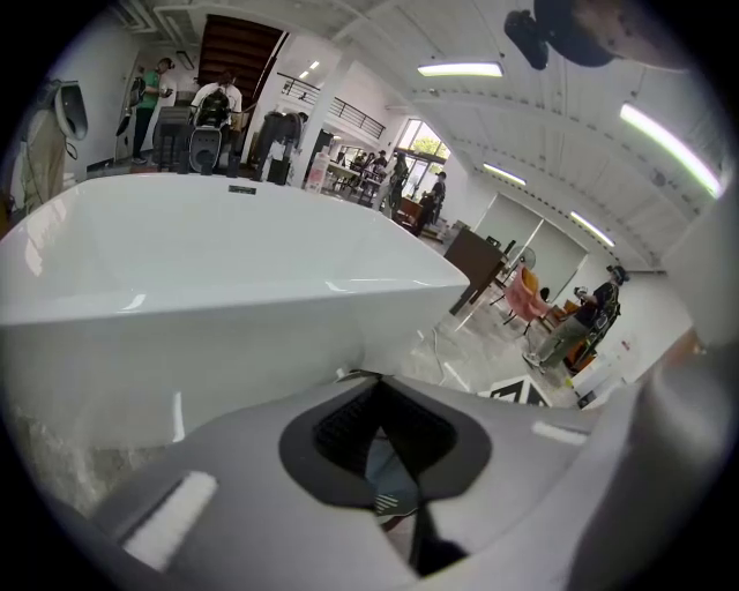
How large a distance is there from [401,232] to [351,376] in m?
0.700

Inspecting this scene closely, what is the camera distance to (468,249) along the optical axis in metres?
1.438

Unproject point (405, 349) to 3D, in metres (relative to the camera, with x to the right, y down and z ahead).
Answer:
(0.131, 0.224, 0.678)

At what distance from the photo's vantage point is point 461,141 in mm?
3277

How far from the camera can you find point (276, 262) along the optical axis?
2.399ft

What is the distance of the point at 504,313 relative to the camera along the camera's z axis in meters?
2.552

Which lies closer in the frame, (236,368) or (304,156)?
(236,368)

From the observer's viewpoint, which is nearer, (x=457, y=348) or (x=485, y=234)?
(x=457, y=348)

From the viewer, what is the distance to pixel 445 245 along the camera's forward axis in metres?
5.434

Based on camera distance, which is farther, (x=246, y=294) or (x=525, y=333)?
(x=525, y=333)

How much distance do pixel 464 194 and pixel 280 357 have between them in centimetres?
674.3

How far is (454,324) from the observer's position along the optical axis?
1490 mm

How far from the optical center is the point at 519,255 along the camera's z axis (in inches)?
161.90

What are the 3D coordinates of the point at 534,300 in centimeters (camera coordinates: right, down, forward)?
(227.2, 9.7, 194.3)

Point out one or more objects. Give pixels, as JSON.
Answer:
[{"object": "bathtub wall", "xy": [173, 267]}]

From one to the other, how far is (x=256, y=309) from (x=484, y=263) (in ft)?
5.373

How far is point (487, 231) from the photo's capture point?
15.936ft

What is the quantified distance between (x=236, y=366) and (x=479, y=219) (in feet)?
21.420
